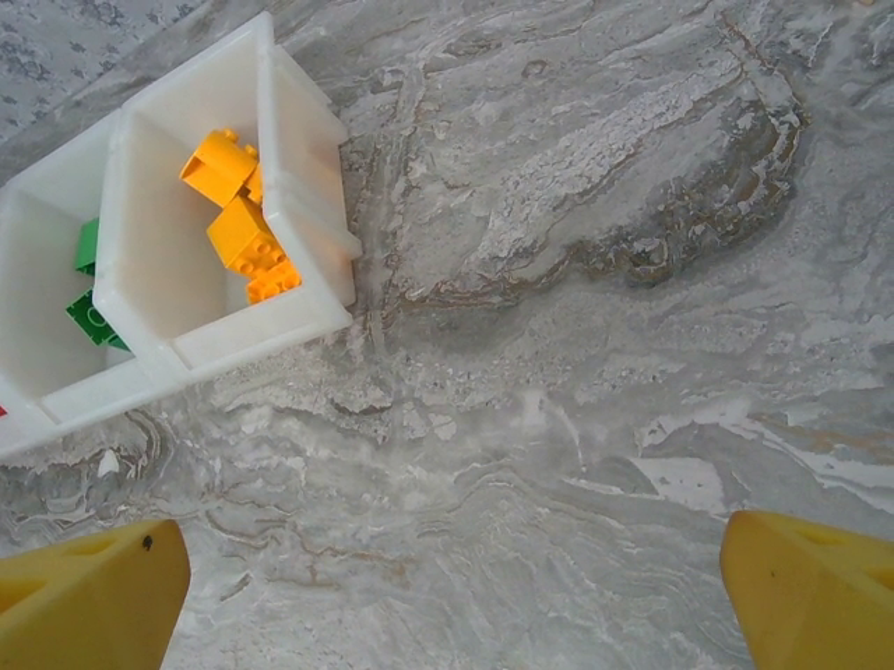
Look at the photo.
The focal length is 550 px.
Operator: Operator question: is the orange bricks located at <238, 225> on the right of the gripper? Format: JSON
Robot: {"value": false}
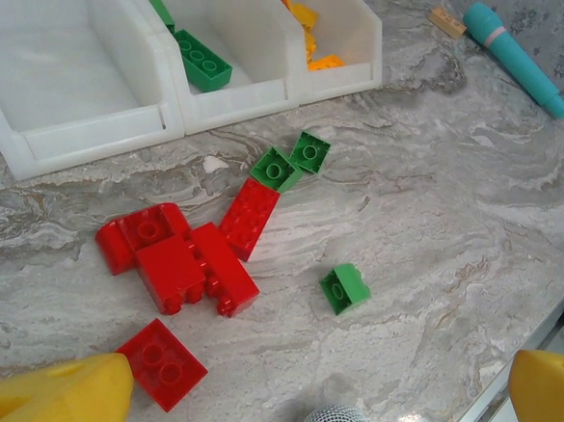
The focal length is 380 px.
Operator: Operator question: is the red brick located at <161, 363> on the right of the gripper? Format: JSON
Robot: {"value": false}
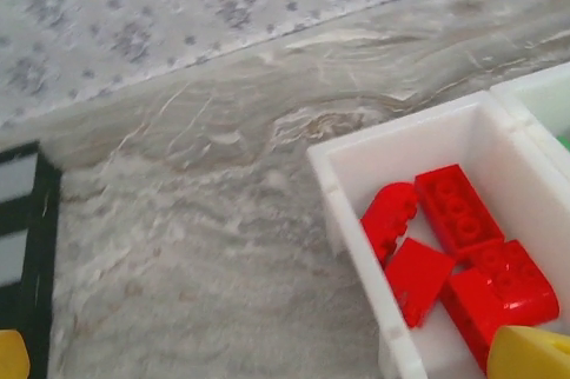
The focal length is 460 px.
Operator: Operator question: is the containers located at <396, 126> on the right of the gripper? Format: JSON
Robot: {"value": true}
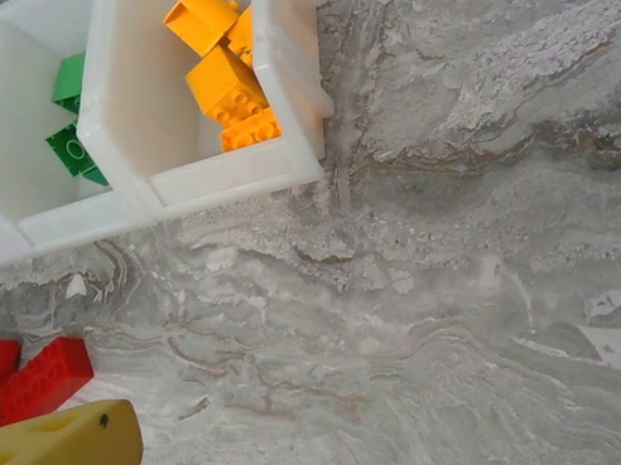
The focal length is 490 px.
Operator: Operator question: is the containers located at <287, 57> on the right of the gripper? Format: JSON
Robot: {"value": false}
